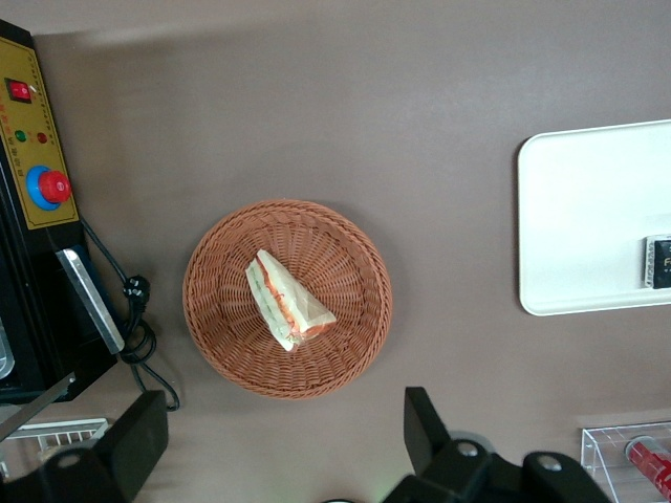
With the sandwich as the goal, is the required motion of the tray at (586, 220) to the left or to the right in the image?
left
Is the basket at (225, 346) narrow enough for the robot's fingers, which open to 10 cm?
no
which way does the tray at (586, 220) need to move to get to the basket at (225, 346)? left or right?
left
To get the tray at (586, 220) onto the basket at (225, 346), is the required image direction down or up?
down
Is the sandwich located up or down from the tray at (586, 220), as seen in the picture?
down
